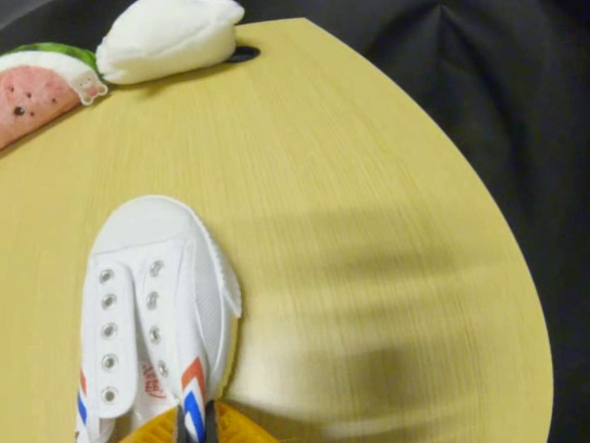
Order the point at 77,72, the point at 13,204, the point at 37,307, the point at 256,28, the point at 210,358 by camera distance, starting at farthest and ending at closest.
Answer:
the point at 256,28, the point at 77,72, the point at 13,204, the point at 37,307, the point at 210,358

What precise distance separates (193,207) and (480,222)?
198 millimetres

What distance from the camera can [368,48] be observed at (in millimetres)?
618

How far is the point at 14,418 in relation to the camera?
0.113 m

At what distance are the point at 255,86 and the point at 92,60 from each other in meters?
0.219

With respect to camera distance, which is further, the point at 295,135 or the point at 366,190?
the point at 295,135

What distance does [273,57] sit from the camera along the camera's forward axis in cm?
36.0

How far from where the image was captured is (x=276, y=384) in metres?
0.138

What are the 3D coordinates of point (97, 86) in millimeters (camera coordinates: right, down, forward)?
(-230, -211, 318)

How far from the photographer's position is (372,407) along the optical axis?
0.419 ft

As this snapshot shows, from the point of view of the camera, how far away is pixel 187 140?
26.5 cm

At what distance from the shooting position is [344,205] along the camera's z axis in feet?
0.673

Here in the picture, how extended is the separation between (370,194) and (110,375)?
19.1cm

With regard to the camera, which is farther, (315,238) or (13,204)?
(13,204)

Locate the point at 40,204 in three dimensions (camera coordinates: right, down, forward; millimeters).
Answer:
(-242, -30, 241)

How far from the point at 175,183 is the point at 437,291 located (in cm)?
19.9

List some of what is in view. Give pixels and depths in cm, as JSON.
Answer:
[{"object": "watermelon plush", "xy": [9, 104], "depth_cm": 25.3}, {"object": "white plush", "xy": [168, 36], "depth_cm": 26.1}, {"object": "white sneaker", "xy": [153, 298], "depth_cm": 13.5}, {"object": "table", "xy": [358, 228], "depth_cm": 19.3}]

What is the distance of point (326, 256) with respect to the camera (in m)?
0.182
